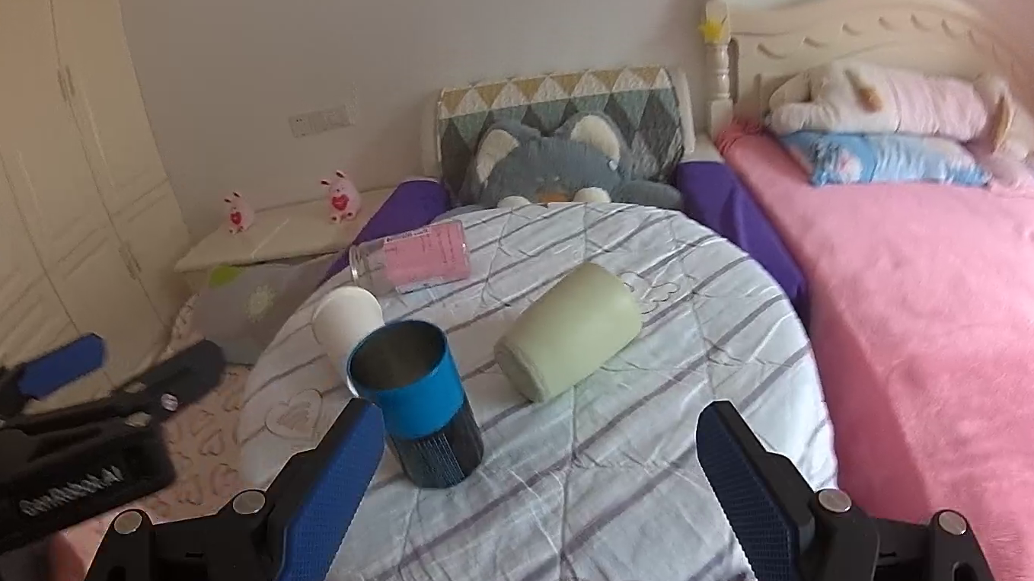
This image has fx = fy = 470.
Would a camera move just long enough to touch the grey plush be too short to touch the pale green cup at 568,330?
no
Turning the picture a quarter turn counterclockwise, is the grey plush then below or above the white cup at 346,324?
above
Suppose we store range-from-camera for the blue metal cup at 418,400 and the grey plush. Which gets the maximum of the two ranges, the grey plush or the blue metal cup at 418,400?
the grey plush
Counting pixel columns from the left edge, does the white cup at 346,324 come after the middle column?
no
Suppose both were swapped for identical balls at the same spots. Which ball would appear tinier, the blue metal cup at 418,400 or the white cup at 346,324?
the white cup
